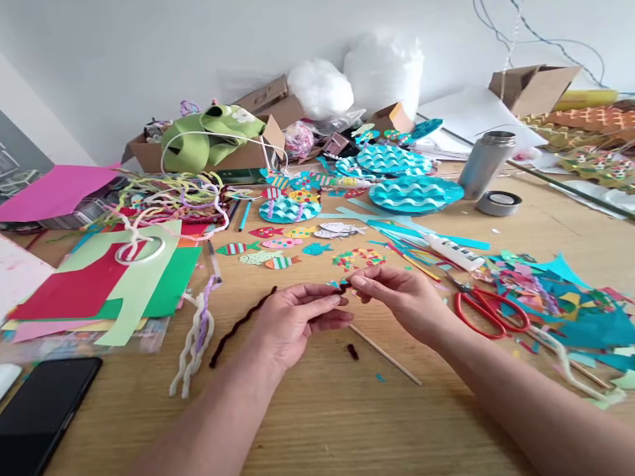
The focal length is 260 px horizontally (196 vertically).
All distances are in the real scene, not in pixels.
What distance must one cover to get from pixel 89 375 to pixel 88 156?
1438 millimetres

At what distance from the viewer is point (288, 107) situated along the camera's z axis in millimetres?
774

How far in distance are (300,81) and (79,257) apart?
909 mm

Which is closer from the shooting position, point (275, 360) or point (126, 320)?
point (275, 360)

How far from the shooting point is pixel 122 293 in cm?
41.5

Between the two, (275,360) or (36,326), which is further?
(36,326)

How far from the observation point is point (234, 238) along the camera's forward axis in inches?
20.45

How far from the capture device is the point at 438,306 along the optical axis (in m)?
0.29

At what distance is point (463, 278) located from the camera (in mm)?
432

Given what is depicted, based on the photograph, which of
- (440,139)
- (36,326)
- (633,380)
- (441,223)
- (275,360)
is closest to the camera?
(275,360)

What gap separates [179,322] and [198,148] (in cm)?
38.1

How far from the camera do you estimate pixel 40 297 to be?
0.41 meters

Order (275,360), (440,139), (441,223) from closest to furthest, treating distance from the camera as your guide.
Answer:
1. (275,360)
2. (441,223)
3. (440,139)

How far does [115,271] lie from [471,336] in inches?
20.98

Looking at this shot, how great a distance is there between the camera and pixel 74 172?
1.991 feet

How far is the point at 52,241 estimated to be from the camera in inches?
20.83

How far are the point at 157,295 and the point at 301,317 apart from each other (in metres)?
0.26

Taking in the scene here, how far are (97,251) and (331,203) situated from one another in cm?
50.3

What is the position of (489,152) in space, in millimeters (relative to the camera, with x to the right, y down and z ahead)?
(330, -224, 512)

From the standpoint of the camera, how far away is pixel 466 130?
79.6 cm

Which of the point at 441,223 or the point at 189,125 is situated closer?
the point at 189,125

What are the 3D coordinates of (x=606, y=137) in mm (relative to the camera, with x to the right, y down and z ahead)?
(760, -357, 718)

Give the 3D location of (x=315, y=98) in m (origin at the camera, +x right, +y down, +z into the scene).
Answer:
(-0.008, -0.597, 0.770)
